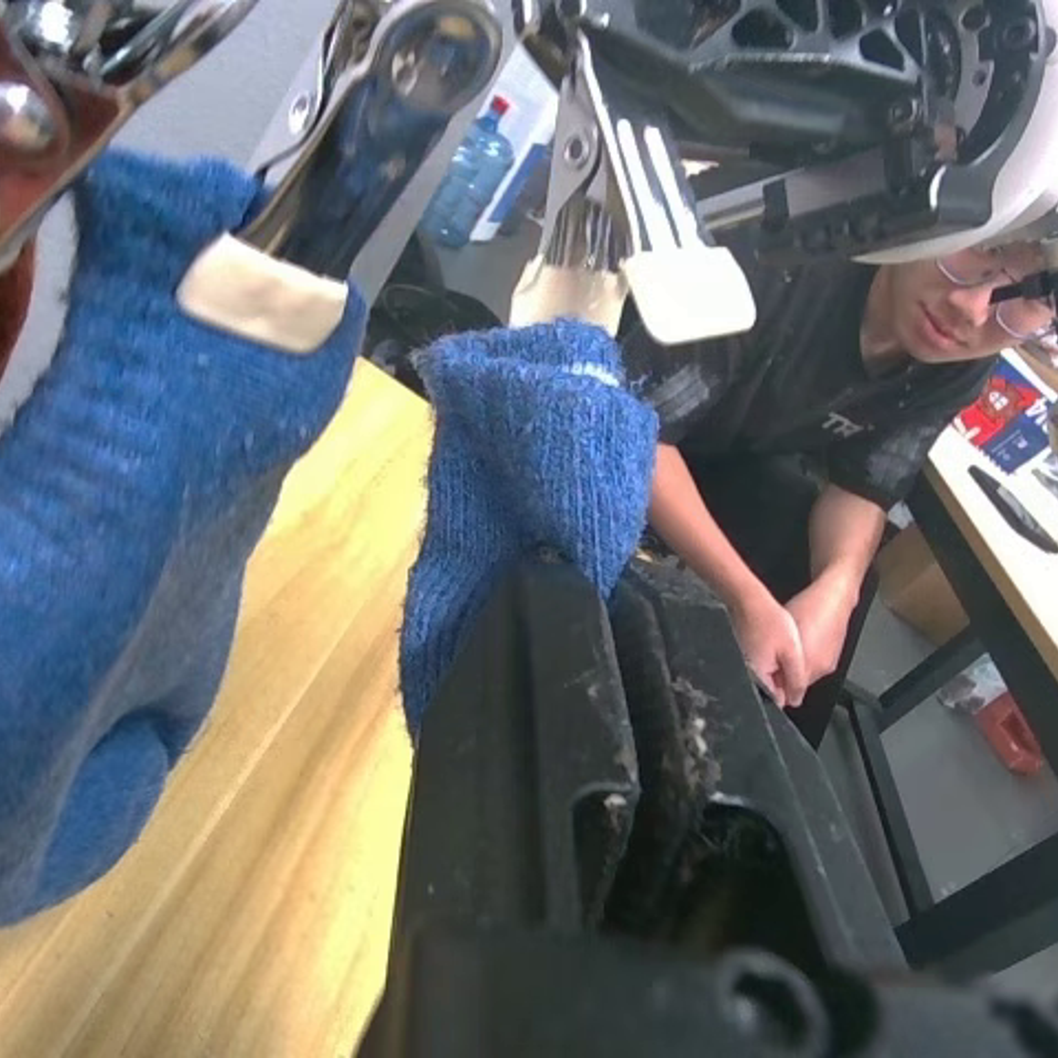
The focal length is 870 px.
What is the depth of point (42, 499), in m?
0.102
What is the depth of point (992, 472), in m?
1.094
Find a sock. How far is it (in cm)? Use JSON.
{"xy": [543, 439], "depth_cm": 8.9}
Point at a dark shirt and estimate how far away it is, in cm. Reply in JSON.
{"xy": [783, 386], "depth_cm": 90.9}
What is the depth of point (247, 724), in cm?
37.1
